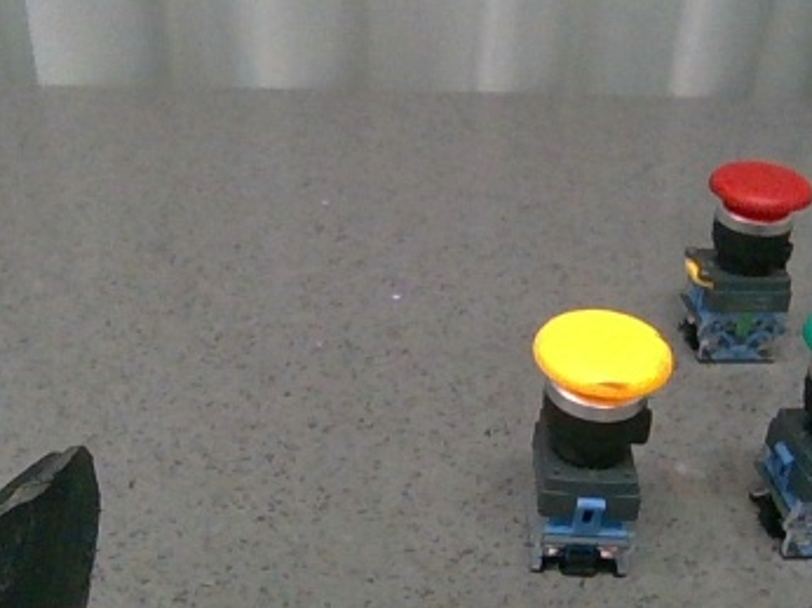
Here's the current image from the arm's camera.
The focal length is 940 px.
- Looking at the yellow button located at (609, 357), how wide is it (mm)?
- roughly 38 mm
